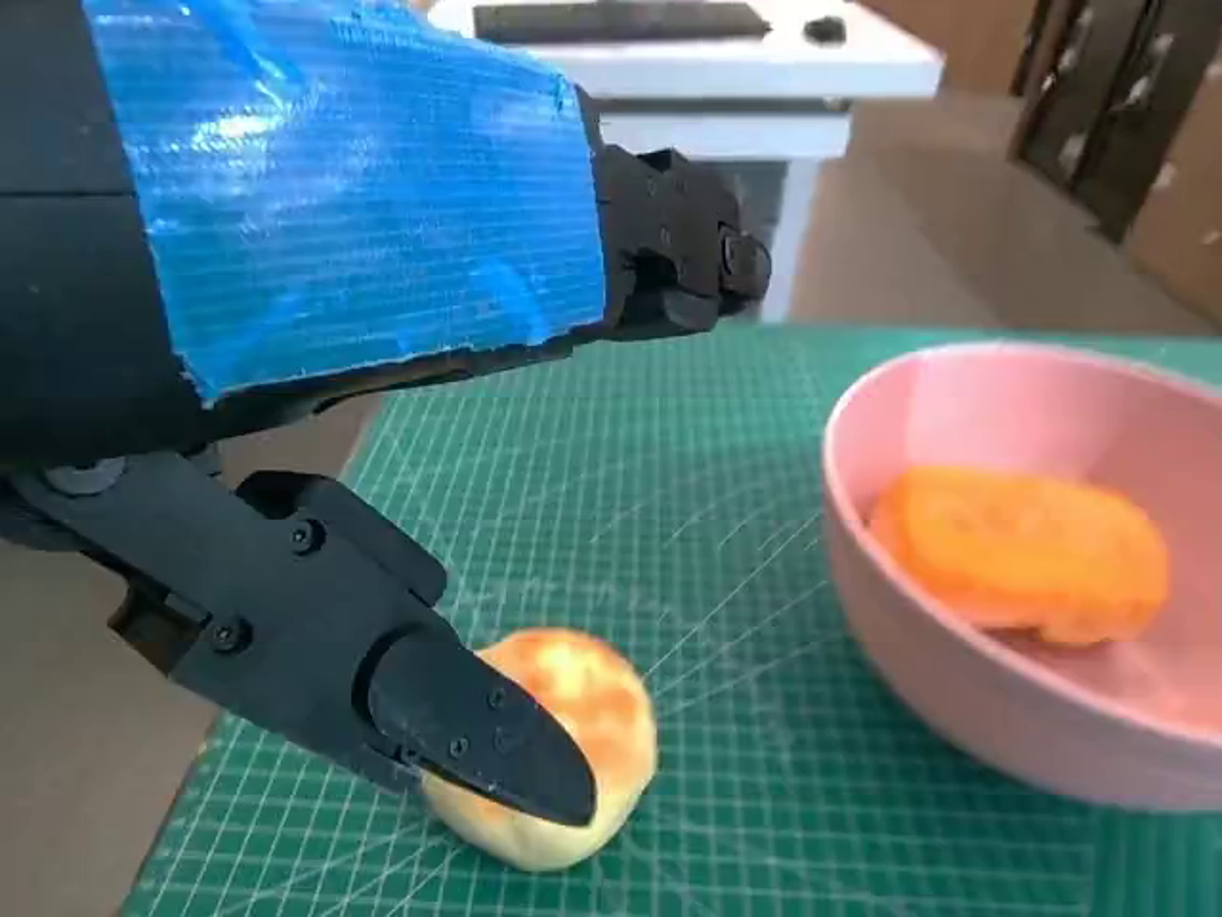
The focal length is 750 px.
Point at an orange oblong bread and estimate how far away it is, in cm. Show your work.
Pixel: (1022, 553)
Opposite edges: (1005, 627), (1035, 474)
Apparent span = sqrt((1035 - 1005)**2 + (627 - 474)**2) = 156 px
Physical span ~ 6.3 cm
Distance from the camera = focal length * physical span / apparent span = 750 * 6.3 / 156 = 30.3 cm
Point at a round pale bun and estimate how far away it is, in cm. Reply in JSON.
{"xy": [610, 725], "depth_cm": 23.7}
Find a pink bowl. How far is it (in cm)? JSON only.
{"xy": [993, 719], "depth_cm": 20.3}
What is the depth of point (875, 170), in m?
2.69
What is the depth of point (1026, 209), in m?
2.43
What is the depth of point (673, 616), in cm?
32.2
